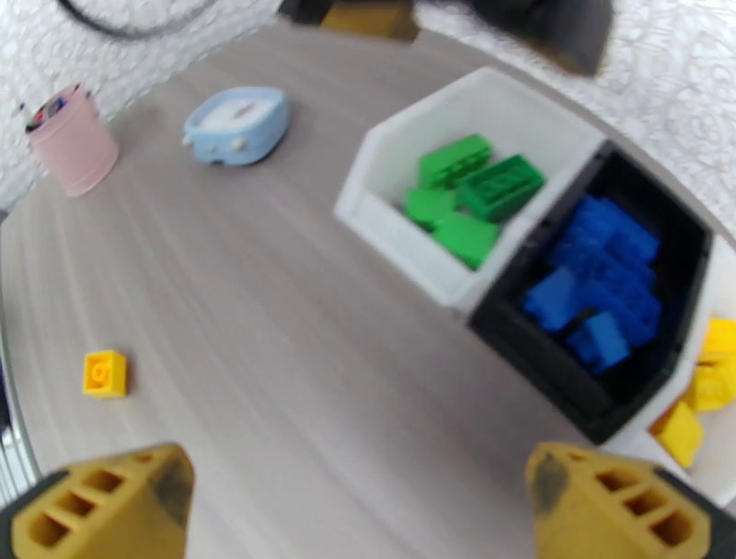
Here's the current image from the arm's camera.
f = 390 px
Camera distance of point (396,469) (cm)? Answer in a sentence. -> Relative to the camera, point (396,469) sits at a depth of 21.5 centimeters.
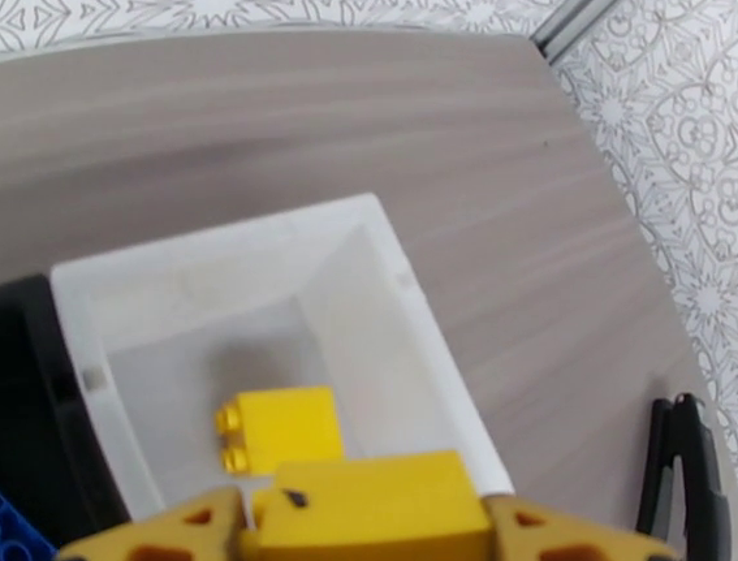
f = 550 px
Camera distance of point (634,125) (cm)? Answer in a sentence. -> Relative to the camera, point (634,125) sits at a depth of 47.2 centimeters.
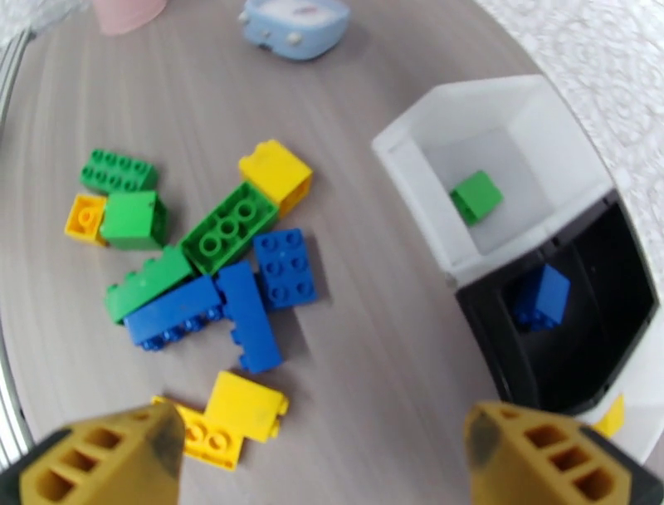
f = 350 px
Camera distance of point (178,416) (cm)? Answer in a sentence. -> Relative to the camera, point (178,416) sits at a depth of 8.9 centimeters.
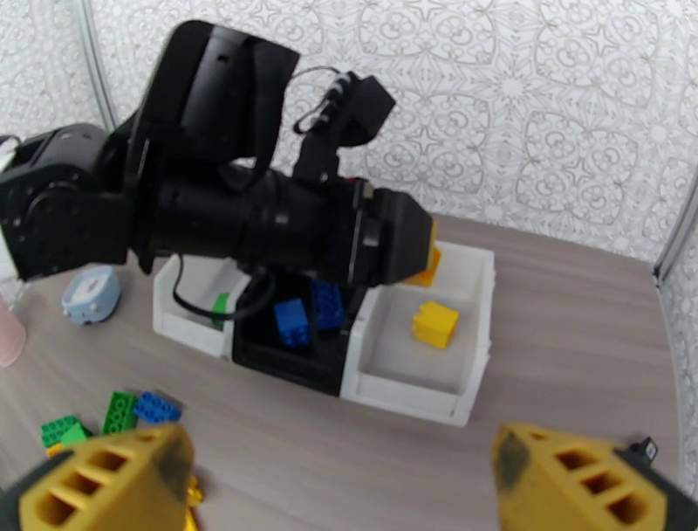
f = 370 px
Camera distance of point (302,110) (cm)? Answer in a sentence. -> Relative to the camera, point (302,110) sits at a depth of 54.8 centimeters.
